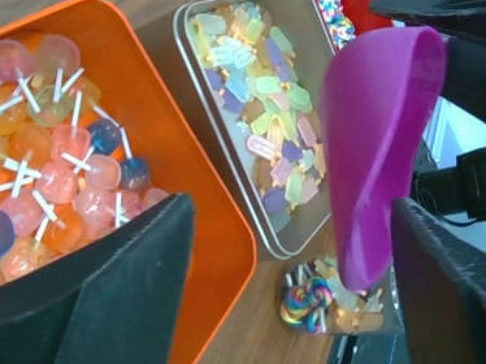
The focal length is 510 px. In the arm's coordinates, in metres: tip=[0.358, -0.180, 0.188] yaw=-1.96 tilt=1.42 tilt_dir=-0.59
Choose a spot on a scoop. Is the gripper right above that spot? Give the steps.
Scoop: pixel (378, 144)
Where the gripper would land: (3, 268)
Error right in the picture ≈ 0.021 m
Error up in the picture ≈ 0.022 m
Picture right, in the arm's axes = (cos(yaw), sin(yaw)) = (cos(-1.96), sin(-1.96)) = (-0.379, -0.925)
Picture up, in the arm's axes = (-sin(yaw), cos(yaw)) = (0.925, -0.379)
Move = error right × picture right + error up × picture up = 0.021 × (-0.379, -0.925) + 0.022 × (0.925, -0.379) = (0.012, -0.028) m
Goal = tip + move = (0.358, -0.180) + (0.012, -0.028) = (0.370, -0.208) m
Length of the move = √(0.012² + (-0.028)²) = 0.030 m
Lined up (within 0.02 m)? 0.030 ≥ 0.02, so no
